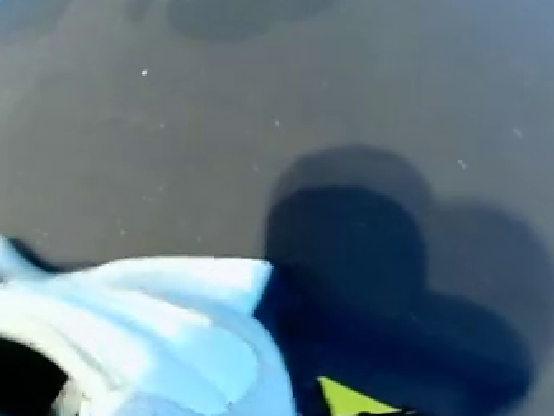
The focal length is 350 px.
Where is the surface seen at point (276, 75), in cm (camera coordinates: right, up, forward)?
(0.0, 6.3, 15.8)

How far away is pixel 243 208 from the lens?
0.490ft

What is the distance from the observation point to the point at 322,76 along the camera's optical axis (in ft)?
0.51

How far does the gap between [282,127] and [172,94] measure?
0.06m

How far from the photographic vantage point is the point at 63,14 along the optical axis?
0.19m

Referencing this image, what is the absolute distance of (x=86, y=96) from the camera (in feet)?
0.57

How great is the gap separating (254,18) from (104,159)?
0.350 ft

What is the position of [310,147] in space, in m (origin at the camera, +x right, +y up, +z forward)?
(0.015, 0.026, 0.150)

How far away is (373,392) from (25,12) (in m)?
0.36

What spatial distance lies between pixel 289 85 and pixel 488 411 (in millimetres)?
179

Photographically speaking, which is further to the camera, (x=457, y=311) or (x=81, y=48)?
(x=81, y=48)

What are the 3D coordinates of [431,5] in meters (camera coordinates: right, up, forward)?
(0.084, 0.113, 0.155)

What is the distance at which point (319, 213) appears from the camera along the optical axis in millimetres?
145

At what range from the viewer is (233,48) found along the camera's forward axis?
0.16 meters

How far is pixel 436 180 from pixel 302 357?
0.310 ft

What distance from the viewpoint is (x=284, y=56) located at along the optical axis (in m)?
0.16

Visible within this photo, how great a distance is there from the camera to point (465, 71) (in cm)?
14.7

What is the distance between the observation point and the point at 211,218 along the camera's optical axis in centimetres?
15.1

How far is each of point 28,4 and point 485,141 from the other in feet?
1.14
